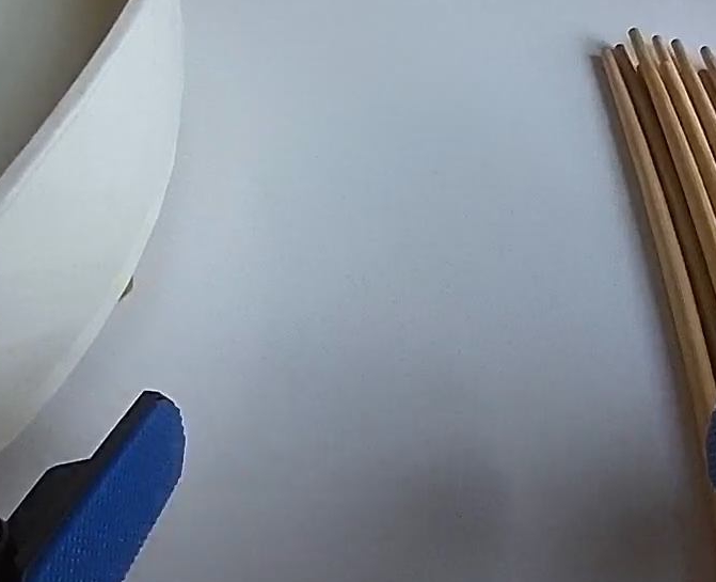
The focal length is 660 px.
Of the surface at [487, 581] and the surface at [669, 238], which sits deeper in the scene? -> My answer is the surface at [669, 238].
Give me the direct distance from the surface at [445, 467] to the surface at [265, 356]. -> Approximately 56 millimetres.
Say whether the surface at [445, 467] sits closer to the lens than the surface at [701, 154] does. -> Yes.
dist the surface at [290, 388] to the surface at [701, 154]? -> Around 154 millimetres, point to point.
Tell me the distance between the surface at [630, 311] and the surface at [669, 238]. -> Looks like 28 millimetres.
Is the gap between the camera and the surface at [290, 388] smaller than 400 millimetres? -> Yes.
